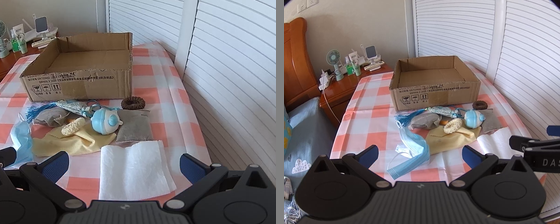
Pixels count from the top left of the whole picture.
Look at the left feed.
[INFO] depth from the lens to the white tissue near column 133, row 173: 252 millimetres.
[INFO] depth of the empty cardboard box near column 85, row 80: 338 millimetres.
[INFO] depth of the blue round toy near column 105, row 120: 290 millimetres.
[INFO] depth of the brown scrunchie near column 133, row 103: 373 millimetres.
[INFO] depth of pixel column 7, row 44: 705 millimetres.
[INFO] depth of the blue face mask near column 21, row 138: 243 millimetres.
